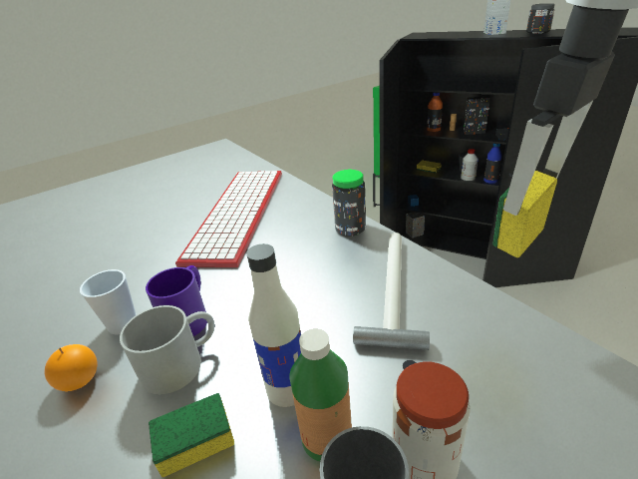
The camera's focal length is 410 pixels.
How far is the bottle at 273,325 from where the picture was taken? [meters]

0.465

Work out which of the surface at 75,262 and the sponge at 189,434 is closer to the camera.

sponge at 189,434

Which is closer: the surface at 468,456, the mug at 168,358?

surface at 468,456

How long would a straight line from the surface at 440,387 to the bottle at 273,325 be? [meters]

0.188

Looking from the camera, how much further away is the surface at 415,218 than the surface at 159,191? [meters]

1.183

i need the depth for the surface at 440,387
[meters]

0.396

camera to the surface at 209,305 distance pls
[meters]

0.724

